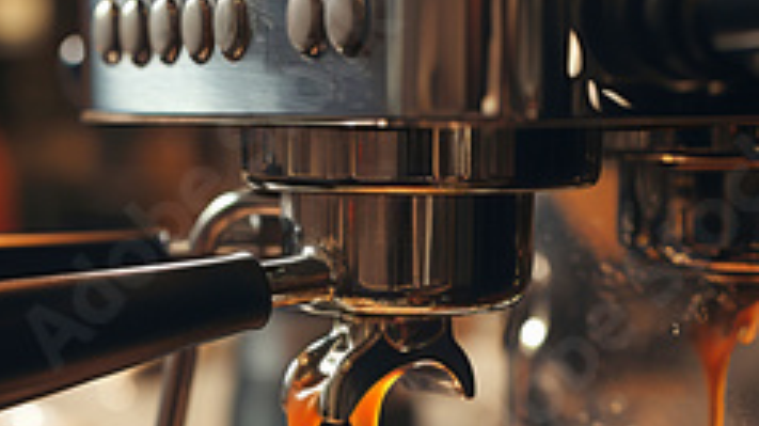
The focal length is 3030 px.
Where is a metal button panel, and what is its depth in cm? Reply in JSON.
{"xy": [232, 24], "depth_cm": 75.0}
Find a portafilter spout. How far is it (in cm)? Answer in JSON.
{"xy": [376, 363], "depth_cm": 77.8}
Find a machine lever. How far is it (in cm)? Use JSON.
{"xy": [72, 328], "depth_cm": 69.5}
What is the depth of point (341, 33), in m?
0.705
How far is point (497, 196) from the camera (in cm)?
76.5
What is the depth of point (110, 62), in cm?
81.7
